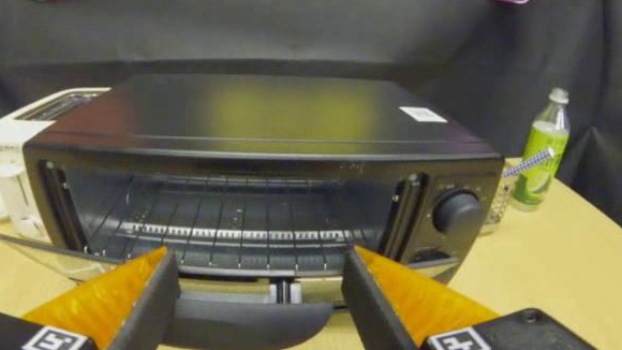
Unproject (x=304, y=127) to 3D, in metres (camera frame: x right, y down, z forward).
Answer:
(-0.004, -0.036, 0.234)

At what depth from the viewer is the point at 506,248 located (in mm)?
395

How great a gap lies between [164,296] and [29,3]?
761 mm

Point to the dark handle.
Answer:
[243, 321]

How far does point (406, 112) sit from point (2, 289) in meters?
0.46

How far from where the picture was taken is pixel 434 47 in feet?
2.05

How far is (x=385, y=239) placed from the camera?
24.7 cm

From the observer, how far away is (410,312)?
10.1 cm

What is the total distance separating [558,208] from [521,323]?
1.746 feet

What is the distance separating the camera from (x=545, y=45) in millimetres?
668

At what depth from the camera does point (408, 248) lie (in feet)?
0.79

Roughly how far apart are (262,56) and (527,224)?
54.3cm

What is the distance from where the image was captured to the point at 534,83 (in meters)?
0.71

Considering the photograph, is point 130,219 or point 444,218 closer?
point 444,218

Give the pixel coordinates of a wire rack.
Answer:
(233, 220)

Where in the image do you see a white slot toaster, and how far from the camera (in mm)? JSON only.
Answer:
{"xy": [9, 139], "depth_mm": 258}

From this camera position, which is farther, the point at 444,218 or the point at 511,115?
the point at 511,115

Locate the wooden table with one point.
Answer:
(554, 258)

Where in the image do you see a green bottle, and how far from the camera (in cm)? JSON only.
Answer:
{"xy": [537, 141], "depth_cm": 41.3}

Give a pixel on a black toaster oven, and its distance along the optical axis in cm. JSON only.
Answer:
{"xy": [254, 160], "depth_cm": 19.2}

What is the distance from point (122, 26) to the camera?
52.8 centimetres

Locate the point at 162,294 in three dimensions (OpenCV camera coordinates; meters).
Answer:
(-0.054, 0.054, 0.118)

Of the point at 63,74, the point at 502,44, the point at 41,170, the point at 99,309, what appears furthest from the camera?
the point at 502,44
